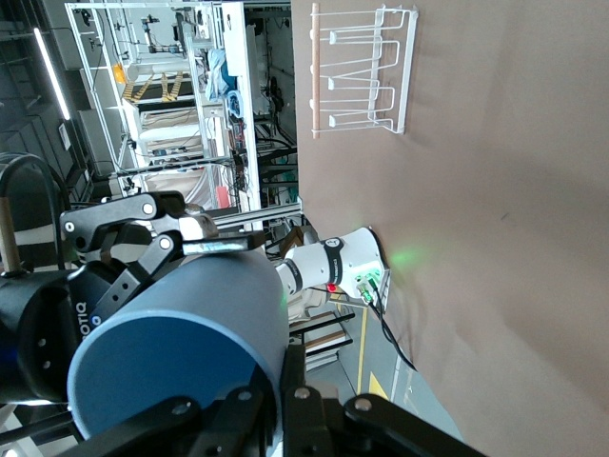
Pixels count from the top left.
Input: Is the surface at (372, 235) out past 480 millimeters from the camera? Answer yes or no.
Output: yes
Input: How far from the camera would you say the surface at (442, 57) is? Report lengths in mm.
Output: About 646 millimeters from the camera.
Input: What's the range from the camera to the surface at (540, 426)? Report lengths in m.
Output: About 0.591 meters.
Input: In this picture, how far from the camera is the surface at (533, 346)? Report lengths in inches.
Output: I'd estimate 22.7 inches.
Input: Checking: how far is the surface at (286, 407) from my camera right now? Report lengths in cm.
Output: It's roughly 11.0 centimeters from the lens.
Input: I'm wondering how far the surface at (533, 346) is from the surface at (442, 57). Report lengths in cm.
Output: Close to 50.7 centimeters.
